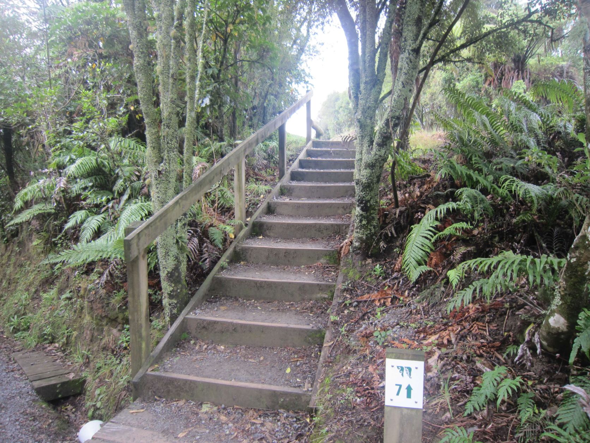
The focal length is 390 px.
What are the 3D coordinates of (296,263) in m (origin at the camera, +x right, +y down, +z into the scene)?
(0.02, 0.47, 4.34)

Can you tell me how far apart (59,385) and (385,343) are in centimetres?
325

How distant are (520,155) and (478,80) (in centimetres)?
650

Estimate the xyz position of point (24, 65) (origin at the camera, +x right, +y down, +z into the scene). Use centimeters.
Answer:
(-434, -250, 621)

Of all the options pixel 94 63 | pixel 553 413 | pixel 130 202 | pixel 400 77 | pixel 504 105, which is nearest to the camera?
pixel 553 413

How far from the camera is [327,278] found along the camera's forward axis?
154 inches

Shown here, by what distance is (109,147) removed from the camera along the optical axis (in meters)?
5.17

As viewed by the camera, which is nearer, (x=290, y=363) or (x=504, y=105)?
(x=290, y=363)

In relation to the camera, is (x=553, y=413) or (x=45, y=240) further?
(x=45, y=240)

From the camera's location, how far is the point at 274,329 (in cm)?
339

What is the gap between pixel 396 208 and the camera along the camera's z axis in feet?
12.3

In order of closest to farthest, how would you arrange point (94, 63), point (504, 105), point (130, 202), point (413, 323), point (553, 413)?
point (553, 413)
point (413, 323)
point (504, 105)
point (130, 202)
point (94, 63)

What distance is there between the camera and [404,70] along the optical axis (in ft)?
11.0

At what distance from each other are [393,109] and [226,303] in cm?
243

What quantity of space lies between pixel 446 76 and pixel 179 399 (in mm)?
8684

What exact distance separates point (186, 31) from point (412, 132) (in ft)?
9.66

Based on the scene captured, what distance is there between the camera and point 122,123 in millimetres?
5672

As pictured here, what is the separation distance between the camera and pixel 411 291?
123 inches

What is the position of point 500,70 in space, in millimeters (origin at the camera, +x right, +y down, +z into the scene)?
(4124, -3032, 7766)

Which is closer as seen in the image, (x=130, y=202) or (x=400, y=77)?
(x=400, y=77)

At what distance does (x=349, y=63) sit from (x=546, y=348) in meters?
3.15

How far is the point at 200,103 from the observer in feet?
16.7

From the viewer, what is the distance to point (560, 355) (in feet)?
6.57
